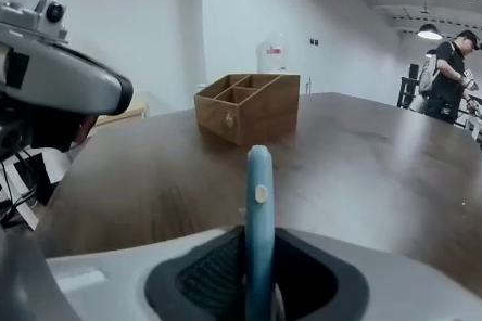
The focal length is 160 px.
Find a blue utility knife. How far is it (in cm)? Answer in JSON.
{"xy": [259, 223], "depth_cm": 8.6}
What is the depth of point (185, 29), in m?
1.334
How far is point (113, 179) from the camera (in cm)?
18.4
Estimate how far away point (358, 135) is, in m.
0.315
